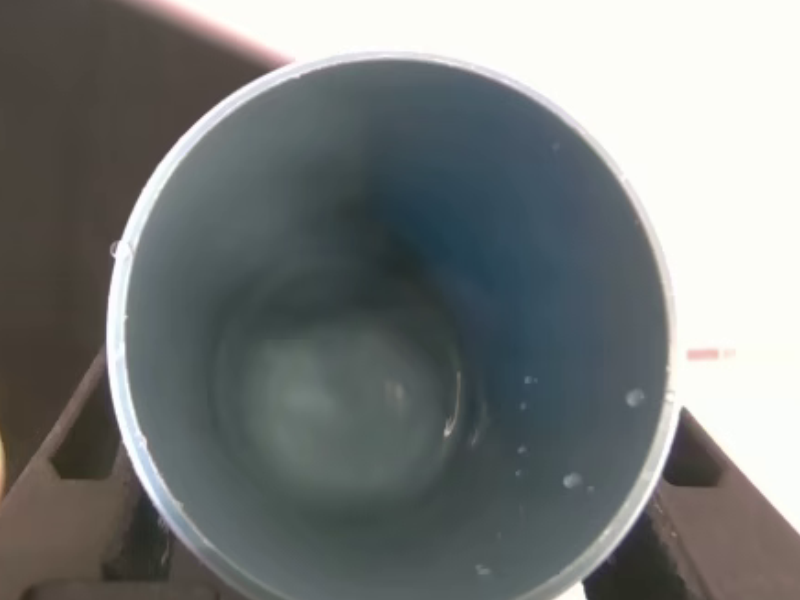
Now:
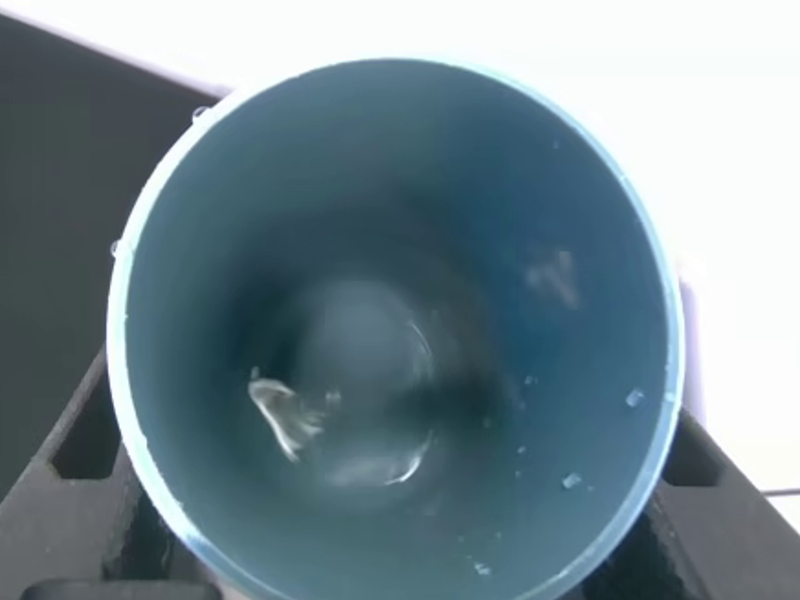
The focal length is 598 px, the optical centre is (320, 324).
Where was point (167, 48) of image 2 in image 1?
out of view
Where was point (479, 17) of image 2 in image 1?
out of view
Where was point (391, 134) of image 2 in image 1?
moved
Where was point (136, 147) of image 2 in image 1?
out of view
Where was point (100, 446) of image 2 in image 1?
on the gripper
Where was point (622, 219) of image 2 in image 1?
on the gripper
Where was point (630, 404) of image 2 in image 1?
on the gripper
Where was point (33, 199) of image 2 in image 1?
out of view
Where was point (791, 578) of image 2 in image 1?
on the gripper
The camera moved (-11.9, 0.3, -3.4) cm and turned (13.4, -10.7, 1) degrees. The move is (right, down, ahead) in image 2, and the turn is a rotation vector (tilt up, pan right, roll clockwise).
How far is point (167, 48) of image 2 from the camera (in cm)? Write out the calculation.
Match in image 1: out of view, so can't triangulate
Depth ≈ 38.8 cm
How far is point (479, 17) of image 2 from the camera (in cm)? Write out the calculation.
Match in image 1: out of view, so can't triangulate
Depth ≈ 47.7 cm
